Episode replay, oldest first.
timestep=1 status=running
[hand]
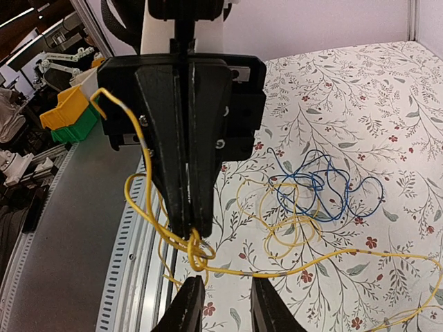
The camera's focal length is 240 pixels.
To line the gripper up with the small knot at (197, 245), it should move 1.0 cm left and 2.8 cm up.
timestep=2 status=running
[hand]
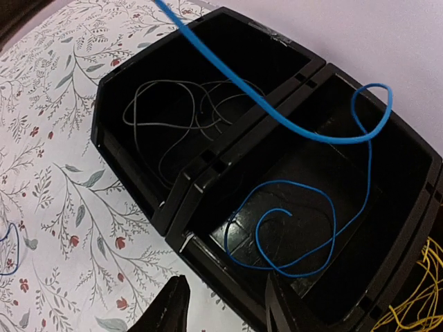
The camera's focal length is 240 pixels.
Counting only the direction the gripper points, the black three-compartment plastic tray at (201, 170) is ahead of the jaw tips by 5.3 cm.
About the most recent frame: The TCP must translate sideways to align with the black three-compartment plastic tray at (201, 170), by 1.2 cm left.
